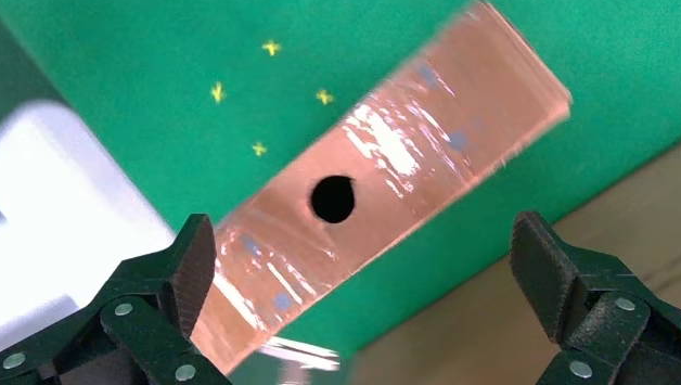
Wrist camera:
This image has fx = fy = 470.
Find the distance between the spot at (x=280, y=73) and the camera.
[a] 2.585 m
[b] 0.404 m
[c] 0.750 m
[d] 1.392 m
[b] 0.404 m
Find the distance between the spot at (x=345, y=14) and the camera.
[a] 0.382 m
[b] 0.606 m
[a] 0.382 m
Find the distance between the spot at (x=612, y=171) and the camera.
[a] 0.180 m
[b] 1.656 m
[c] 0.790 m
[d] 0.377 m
[d] 0.377 m
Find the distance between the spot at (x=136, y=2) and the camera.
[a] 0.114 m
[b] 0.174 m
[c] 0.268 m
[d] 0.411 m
[d] 0.411 m
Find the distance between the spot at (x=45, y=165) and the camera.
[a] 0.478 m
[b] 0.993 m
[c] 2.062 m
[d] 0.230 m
[a] 0.478 m
